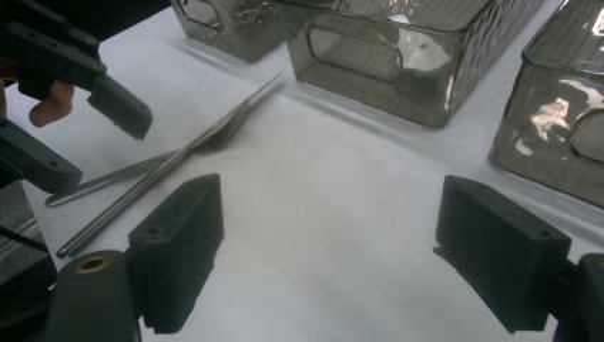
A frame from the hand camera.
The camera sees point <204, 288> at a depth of 18 centimetres.
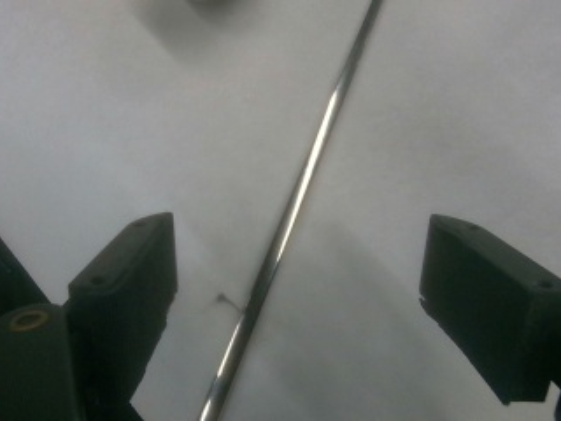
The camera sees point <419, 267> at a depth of 13 centimetres.
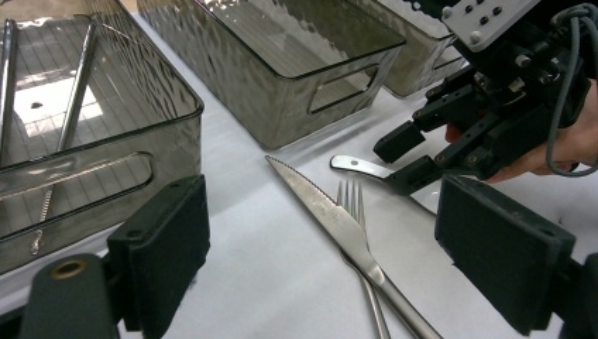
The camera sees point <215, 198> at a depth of 23 centimetres.
